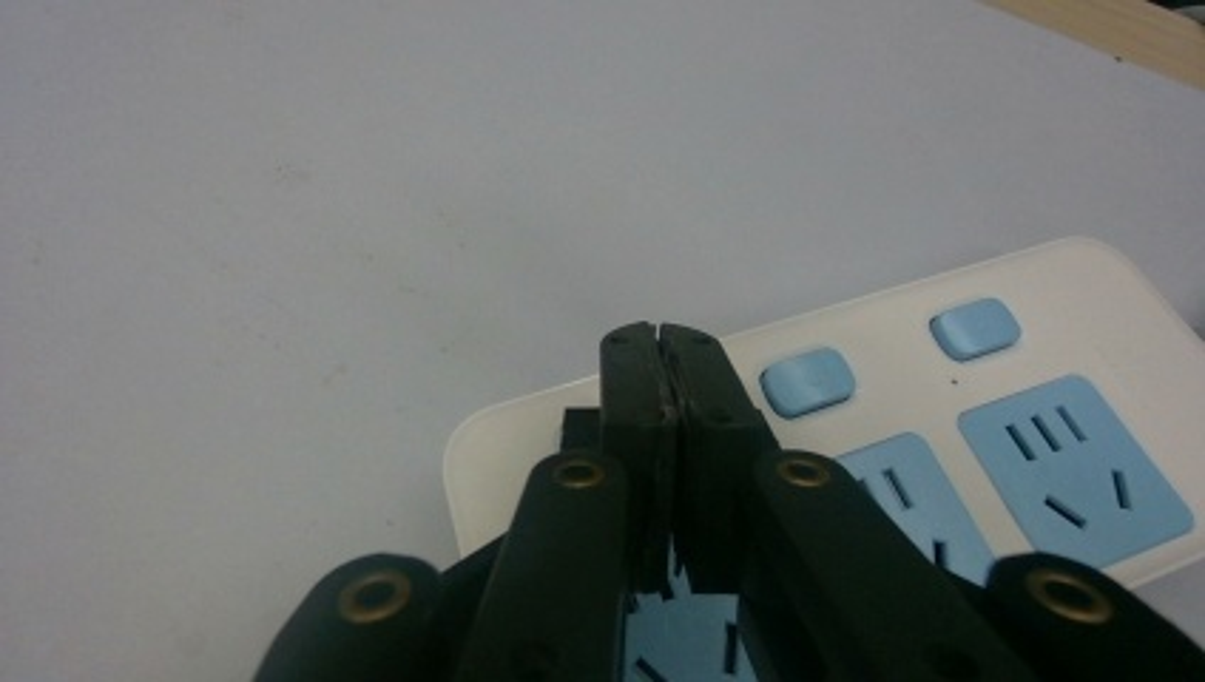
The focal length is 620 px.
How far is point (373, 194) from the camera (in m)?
0.18
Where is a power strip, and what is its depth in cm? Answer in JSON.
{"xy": [910, 413], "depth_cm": 12.4}
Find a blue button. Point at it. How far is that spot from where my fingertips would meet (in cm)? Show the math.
Where the fingertips would meet: at (649, 387), depth ~ 11.2 cm
Blue button: at (808, 382), depth ~ 12.4 cm
Forward = object depth - fingertip depth = 12.4 - 11.2 = 1.2 cm
Right of the fingertips ~ 3.3 cm
Down from the fingertips ~ 0.0 cm
Straight-line distance = sqrt(forward**2 + right**2 + down**2) = sqrt(1.2**2 + 3.3**2 + 0.0**2) = 3.5 cm
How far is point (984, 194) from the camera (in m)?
0.20
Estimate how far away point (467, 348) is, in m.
0.16
